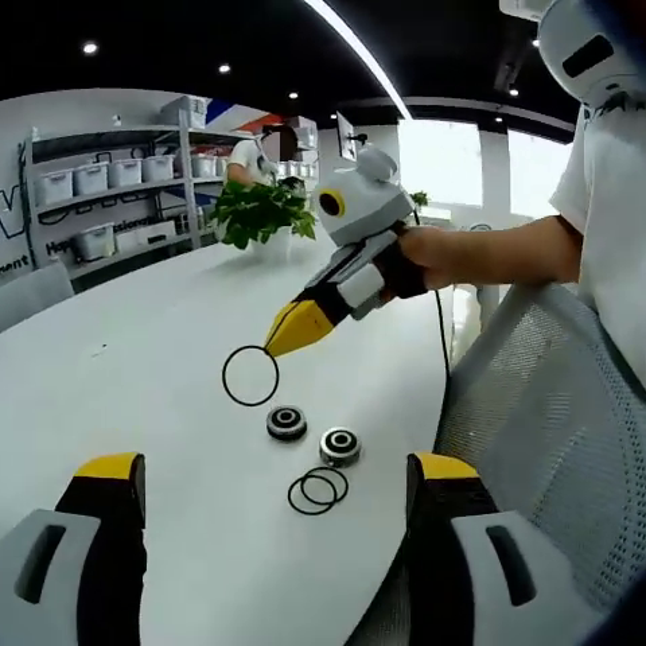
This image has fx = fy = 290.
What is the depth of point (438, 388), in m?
0.339
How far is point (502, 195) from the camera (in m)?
3.889
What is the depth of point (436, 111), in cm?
367.5
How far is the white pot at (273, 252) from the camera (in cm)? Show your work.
Actual span ≈ 14.2 cm
Opposite edges: (250, 245), (291, 245)
Span in pixels = 291 - 250 = 41 px
Depth = focal length · actual span / span in pixels = 290 · 14.2 / 41 = 100.4 cm
